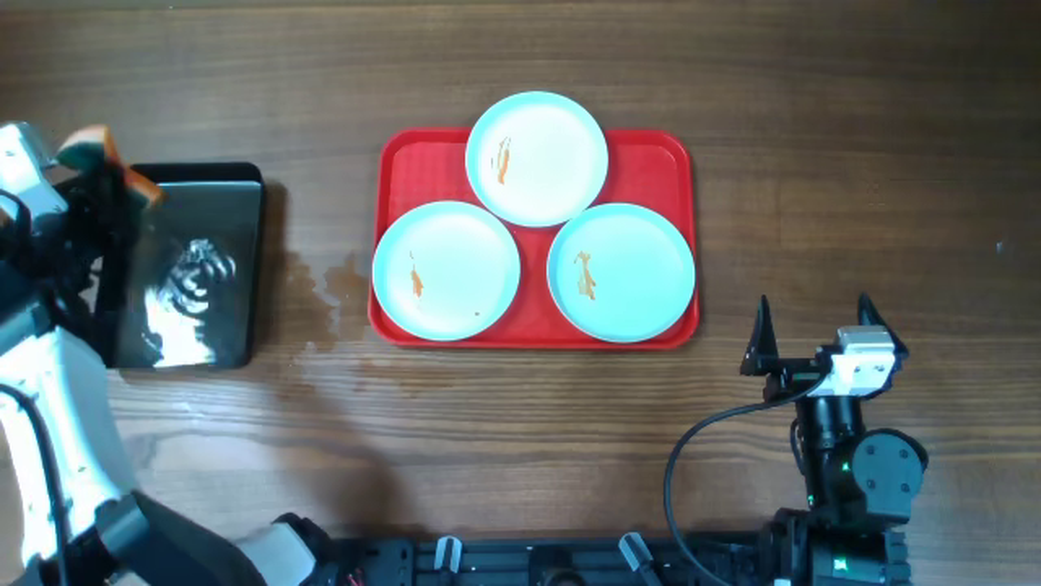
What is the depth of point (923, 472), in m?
0.588
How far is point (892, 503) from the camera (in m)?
0.579
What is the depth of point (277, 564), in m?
0.613
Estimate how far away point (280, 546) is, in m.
0.646
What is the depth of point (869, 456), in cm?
59.2
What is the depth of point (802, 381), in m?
0.684
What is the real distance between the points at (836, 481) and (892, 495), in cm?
4.9
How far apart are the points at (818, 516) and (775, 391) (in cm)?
11.7
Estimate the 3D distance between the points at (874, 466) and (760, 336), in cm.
16.2
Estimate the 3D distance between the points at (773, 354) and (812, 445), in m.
0.091
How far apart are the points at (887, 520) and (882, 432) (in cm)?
6.8
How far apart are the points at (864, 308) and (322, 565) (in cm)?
57.5
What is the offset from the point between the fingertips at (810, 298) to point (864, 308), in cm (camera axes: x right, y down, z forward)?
4.8, 1.0, -1.4
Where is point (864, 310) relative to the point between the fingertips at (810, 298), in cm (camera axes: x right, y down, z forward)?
4.8, 1.1, -1.3
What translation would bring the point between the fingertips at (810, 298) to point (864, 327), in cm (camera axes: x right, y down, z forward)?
5.2, 2.9, -0.5
